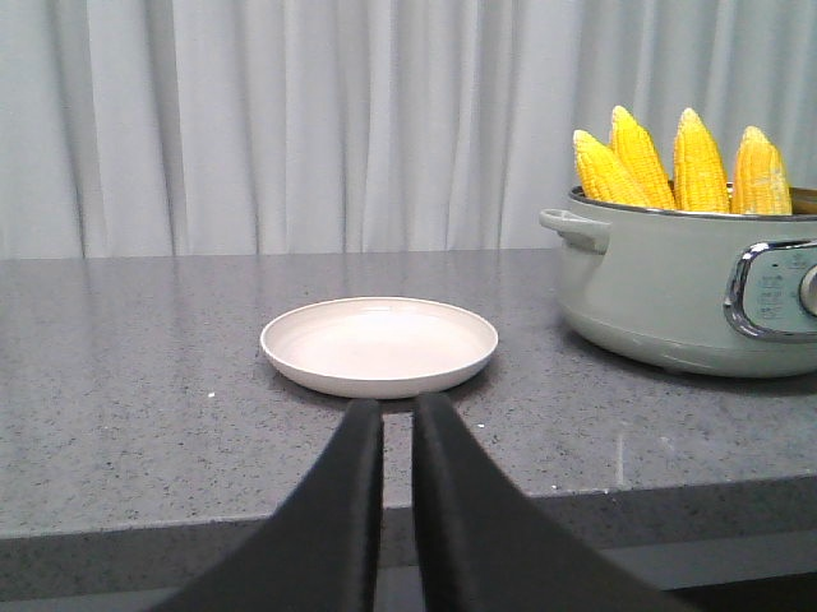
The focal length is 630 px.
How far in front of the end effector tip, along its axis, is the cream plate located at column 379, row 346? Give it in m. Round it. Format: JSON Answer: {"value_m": 0.40}
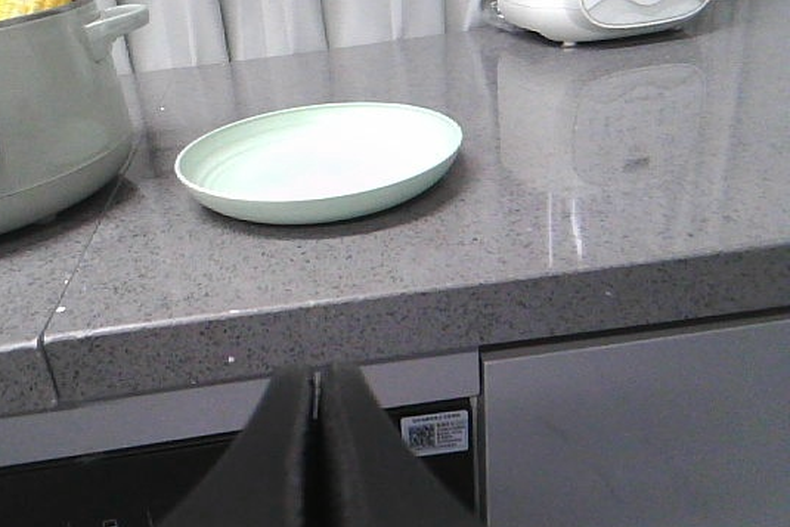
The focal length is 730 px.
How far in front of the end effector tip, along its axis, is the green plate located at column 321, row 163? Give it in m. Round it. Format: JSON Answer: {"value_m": 0.42}
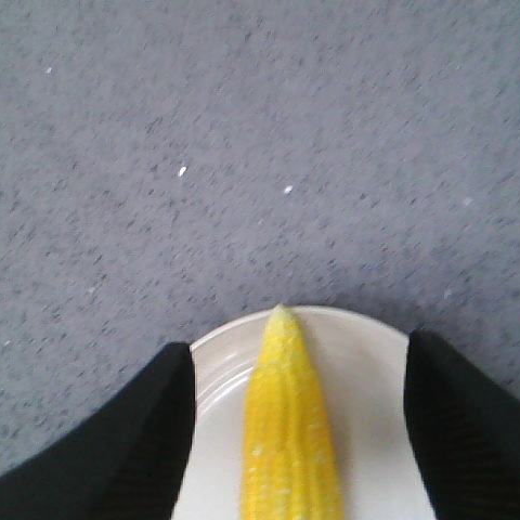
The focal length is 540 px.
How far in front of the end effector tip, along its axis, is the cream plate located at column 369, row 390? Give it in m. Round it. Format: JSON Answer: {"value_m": 0.13}
